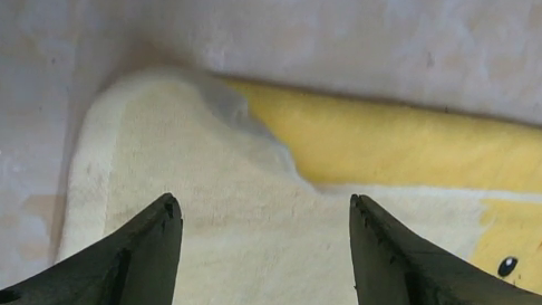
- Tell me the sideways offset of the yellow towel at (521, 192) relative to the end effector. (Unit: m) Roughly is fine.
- Best guess: 0.17m to the right.
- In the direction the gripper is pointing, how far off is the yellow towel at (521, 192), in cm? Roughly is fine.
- Approximately 10cm.
